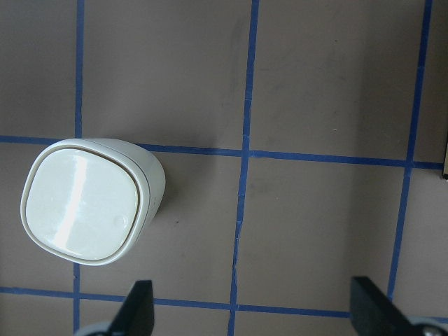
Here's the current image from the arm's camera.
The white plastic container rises 0.14m from the table.
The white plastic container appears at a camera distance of 0.34m.
